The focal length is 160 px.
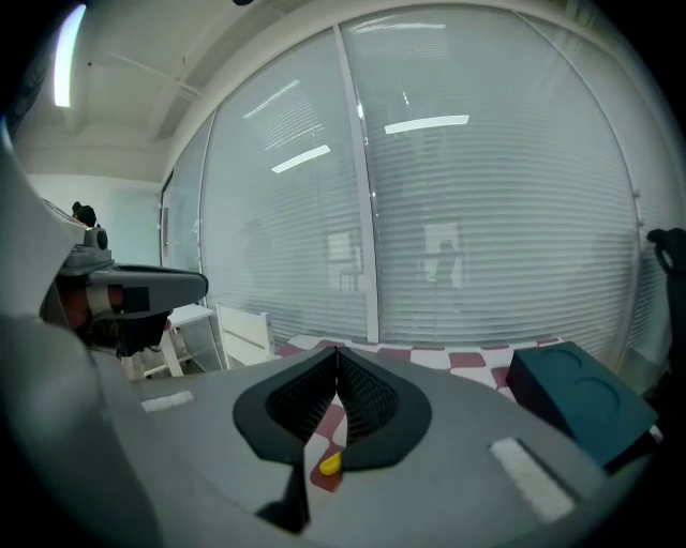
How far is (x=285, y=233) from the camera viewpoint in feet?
1.725

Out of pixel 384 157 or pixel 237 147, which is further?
pixel 237 147

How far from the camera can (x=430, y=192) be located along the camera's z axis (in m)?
0.348

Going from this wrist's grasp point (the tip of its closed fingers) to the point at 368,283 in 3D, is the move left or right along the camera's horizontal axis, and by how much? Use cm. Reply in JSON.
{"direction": "right", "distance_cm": 7.3}

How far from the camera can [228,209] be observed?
650 mm

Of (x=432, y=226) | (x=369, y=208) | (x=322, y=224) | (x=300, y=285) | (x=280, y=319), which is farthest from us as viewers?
(x=280, y=319)

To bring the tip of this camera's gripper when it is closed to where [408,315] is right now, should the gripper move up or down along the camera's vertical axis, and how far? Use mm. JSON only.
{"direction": "down", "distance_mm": 64}

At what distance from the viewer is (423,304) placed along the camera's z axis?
38.4 centimetres

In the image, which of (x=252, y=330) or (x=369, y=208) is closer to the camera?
(x=369, y=208)

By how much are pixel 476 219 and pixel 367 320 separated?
1.241 ft

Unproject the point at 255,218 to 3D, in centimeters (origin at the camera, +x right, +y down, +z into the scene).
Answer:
(-34.4, -20.5, 57.8)

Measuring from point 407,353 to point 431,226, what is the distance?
0.311 m

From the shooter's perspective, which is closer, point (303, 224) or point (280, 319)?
point (303, 224)

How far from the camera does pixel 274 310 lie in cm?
58.5

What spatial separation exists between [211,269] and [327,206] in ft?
2.569

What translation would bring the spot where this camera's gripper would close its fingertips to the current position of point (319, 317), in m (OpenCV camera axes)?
(-0.067, 0.097, 0.402)

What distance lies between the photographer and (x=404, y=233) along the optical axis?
1.269 ft

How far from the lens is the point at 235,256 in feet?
2.151

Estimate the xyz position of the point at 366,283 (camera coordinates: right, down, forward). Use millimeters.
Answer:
(61, 32, 423)

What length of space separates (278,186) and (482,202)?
0.623 m

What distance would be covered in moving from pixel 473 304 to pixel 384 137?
50.3 centimetres

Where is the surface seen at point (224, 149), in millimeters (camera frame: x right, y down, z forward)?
(-664, -683, 658)

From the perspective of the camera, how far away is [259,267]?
592 millimetres

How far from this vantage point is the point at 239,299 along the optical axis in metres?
0.675

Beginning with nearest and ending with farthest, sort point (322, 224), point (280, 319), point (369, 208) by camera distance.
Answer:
point (369, 208), point (322, 224), point (280, 319)

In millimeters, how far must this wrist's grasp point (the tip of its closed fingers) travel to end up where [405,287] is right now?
338

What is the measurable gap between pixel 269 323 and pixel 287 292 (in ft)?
0.430
